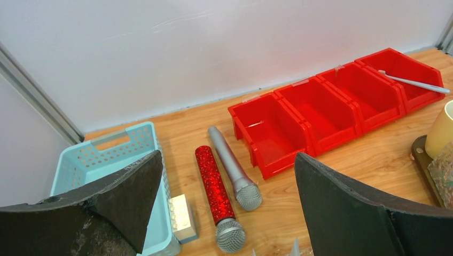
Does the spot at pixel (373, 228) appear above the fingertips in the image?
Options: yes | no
no
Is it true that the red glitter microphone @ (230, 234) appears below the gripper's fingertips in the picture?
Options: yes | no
yes
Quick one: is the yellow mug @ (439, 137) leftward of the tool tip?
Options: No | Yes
No
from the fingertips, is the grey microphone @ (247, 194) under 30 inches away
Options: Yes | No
Yes
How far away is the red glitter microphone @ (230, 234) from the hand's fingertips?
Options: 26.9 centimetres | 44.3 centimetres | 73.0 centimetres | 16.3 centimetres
26.9 centimetres
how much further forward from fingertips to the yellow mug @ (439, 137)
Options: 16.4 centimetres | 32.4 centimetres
16.4 centimetres
